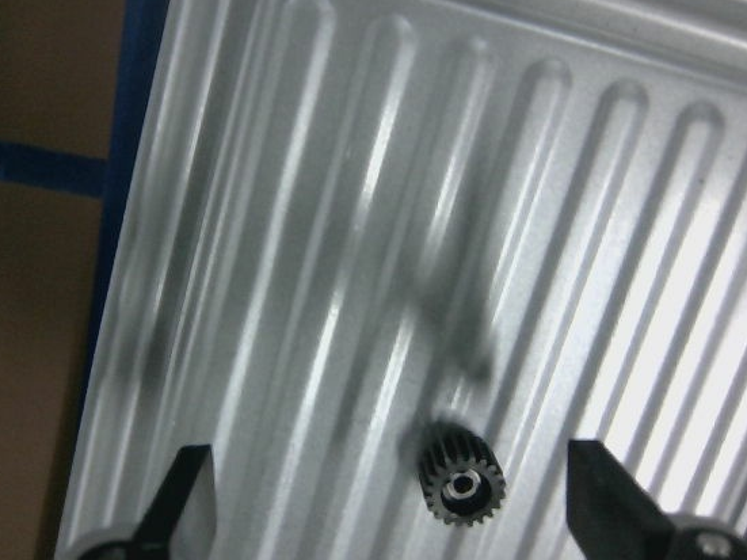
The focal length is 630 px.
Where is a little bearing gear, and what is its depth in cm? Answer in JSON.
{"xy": [462, 479], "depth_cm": 16.6}
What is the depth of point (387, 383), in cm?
16.7
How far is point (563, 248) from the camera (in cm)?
16.1
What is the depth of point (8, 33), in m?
0.151
